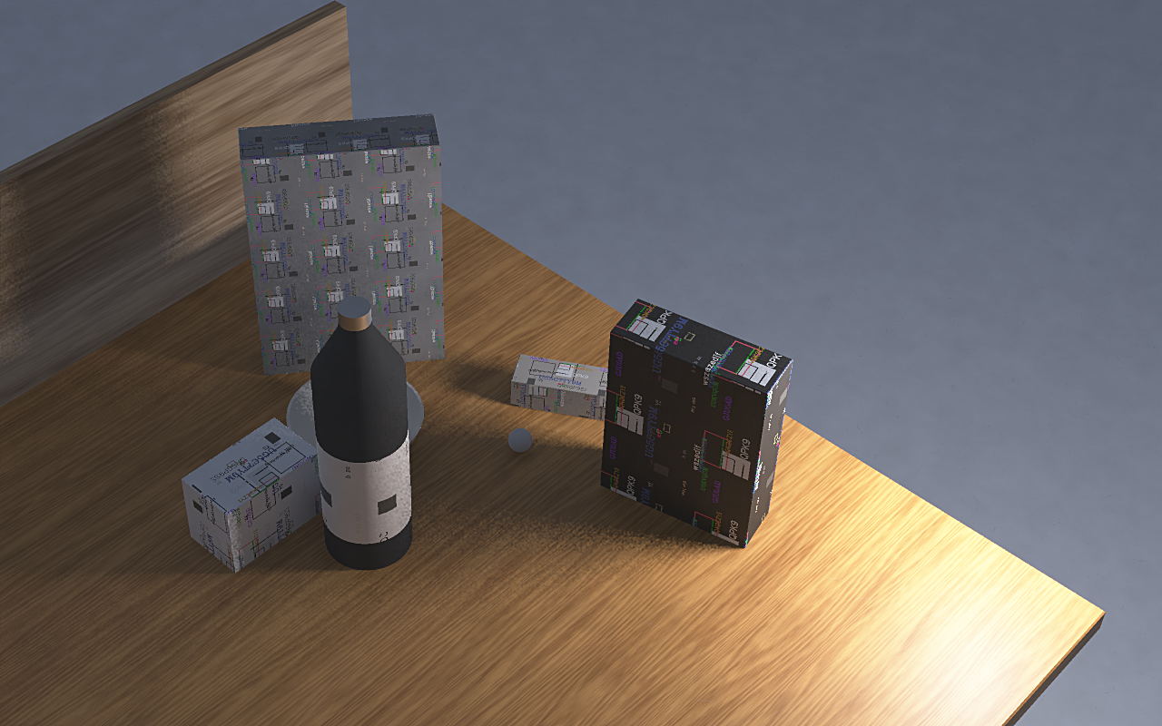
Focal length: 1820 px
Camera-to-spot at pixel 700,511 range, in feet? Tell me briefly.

Looks like 6.1ft.

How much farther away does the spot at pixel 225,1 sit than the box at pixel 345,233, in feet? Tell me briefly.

About 6.3ft further away.

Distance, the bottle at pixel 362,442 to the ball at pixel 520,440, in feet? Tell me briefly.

0.9ft

